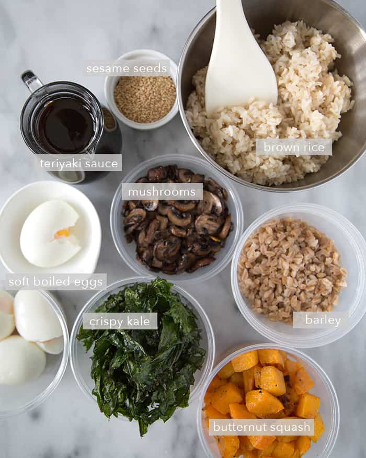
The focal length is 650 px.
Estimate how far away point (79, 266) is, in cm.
52.7
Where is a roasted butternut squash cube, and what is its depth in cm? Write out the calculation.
Pixel: (262, 403)
Edges: (245, 398), (282, 408)
Size in the image = √((282 − 245)² + (408 − 398)²) = 38 px
Physical size ≈ 3.0 cm
Distance from the camera = focal length × physical size / size in the image = 650 × 3.0 / 38 = 51.3 cm
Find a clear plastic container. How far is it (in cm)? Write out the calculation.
Pixel: (97, 300)
Edges: (71, 343), (213, 334)
Size in the image = √((213 − 71)² + (343 − 334)²) = 142 px
Physical size ≈ 11.8 cm
Distance from the camera = focal length × physical size / size in the image = 650 × 11.8 / 142 = 54.0 cm
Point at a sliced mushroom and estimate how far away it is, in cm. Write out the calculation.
Pixel: (183, 205)
Edges: (167, 202), (195, 206)
Size in the image = √((195 − 167)² + (206 − 202)²) = 28 px
Physical size ≈ 2.3 cm
Distance from the camera = focal length × physical size / size in the image = 650 × 2.3 / 28 = 53.4 cm
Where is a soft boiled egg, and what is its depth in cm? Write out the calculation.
Pixel: (49, 234)
Edges: (38, 266), (61, 200)
Size in the image = √((61 − 38)² + (266 − 200)²) = 70 px
Physical size ≈ 5.6 cm
Distance from the camera = focal length × physical size / size in the image = 650 × 5.6 / 70 = 52.0 cm
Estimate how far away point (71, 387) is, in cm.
55.1
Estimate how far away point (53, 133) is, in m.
0.496
